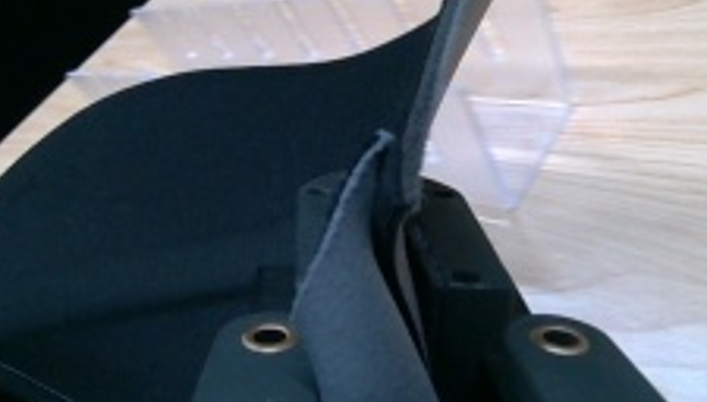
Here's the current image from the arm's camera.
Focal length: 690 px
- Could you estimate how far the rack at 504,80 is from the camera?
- 317 mm
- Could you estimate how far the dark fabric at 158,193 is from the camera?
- 188 mm
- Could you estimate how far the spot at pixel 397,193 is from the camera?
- 98 mm
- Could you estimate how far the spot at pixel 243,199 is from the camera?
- 185 mm
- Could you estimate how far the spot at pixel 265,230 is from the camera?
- 180 mm
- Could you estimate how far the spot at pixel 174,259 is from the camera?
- 180 mm
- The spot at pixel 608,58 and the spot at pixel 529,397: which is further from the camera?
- the spot at pixel 608,58
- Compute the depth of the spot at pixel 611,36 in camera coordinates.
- 334 mm
